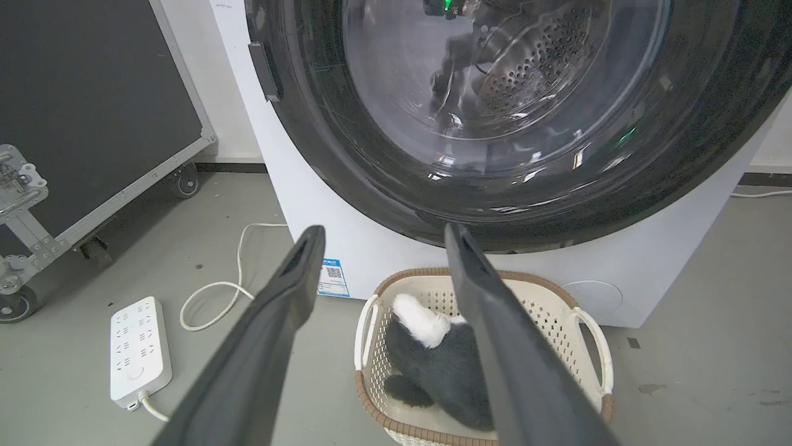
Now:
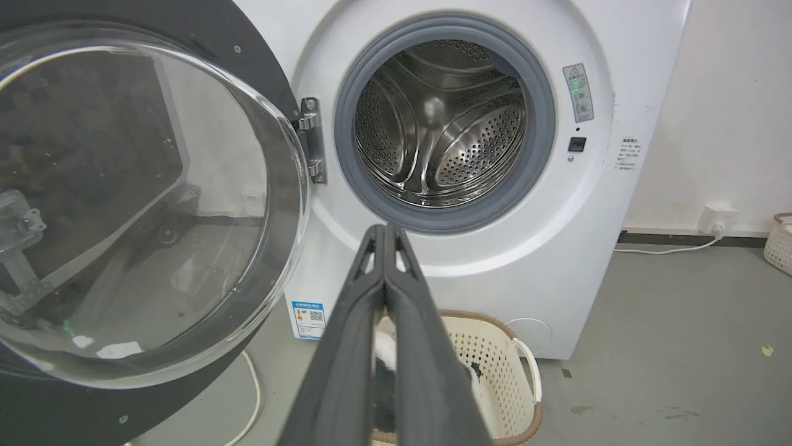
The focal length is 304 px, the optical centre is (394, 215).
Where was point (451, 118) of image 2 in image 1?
[496, 24]
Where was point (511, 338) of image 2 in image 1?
[571, 307]
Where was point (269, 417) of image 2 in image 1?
[289, 379]
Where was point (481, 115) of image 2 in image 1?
[537, 18]
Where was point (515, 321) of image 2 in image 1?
[576, 284]
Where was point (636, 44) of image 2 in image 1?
out of view
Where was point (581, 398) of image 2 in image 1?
[652, 374]
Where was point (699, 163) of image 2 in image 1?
out of view
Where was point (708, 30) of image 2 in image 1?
out of view
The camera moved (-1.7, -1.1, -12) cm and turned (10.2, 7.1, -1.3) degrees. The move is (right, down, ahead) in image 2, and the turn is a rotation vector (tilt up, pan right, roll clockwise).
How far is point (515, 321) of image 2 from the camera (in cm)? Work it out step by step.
In image 1: (576, 284)
Lens distortion: small
With the camera's turn undone = (576, 284) rotated by (-10.2, -7.1, 1.3) degrees = (535, 341)
Disparity in x = 535 - 515 = 20 px
Pixels from centre = 535 - 394 = 141 px
Depth = (focal length × move right - pixels from centre × move ahead) / disparity = (304 × (-1.7) - 141 × (-12)) / 20 = (-516.8 - (-1692)) / 20 = 1175.2 / 20 = 58.8 cm
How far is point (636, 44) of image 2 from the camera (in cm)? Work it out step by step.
In image 1: out of view, so can't triangulate
Estimated depth ≈ 37.0 cm
